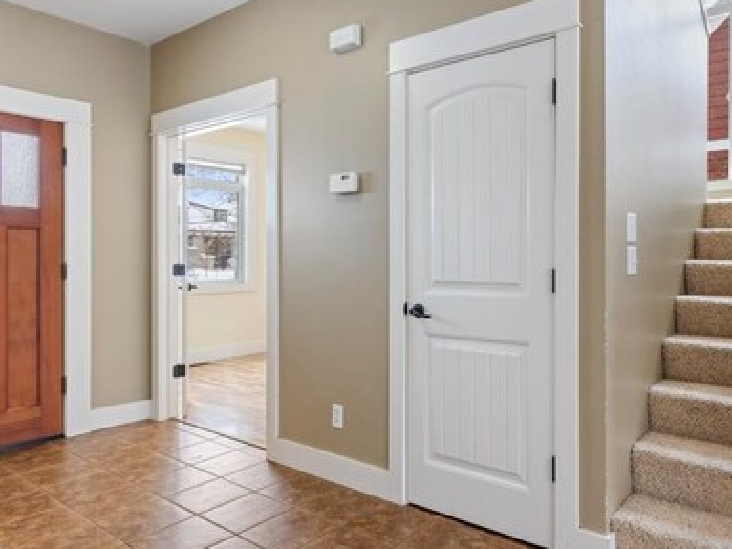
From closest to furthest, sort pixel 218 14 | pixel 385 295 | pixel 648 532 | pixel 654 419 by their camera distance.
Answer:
pixel 648 532 → pixel 654 419 → pixel 385 295 → pixel 218 14

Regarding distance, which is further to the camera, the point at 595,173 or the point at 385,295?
the point at 385,295

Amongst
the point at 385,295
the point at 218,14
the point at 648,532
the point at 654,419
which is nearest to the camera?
the point at 648,532

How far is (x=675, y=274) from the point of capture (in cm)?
284

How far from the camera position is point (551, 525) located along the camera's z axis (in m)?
2.22

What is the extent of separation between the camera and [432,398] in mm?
2666

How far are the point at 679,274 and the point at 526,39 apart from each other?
159 cm

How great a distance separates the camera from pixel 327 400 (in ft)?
10.4

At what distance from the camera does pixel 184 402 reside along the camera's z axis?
14.9 feet

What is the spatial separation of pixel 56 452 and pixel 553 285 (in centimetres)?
325

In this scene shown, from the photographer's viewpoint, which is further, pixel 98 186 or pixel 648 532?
pixel 98 186

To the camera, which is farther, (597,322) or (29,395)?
(29,395)

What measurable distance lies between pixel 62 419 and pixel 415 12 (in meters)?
3.45

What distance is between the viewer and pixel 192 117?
403 centimetres

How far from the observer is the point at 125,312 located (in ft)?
14.4

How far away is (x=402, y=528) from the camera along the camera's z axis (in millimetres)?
2531

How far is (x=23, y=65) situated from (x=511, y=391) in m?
3.65

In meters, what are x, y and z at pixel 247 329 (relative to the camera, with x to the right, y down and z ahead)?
(-1.34, 0.65, 7.01)

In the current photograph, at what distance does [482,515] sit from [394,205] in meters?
1.47

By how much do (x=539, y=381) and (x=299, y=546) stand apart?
1205 mm

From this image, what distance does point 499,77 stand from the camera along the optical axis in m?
2.35

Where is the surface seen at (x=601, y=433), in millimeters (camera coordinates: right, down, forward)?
(903, 605, 2069)

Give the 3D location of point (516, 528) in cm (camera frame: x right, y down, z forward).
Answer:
(64, 106, 234)
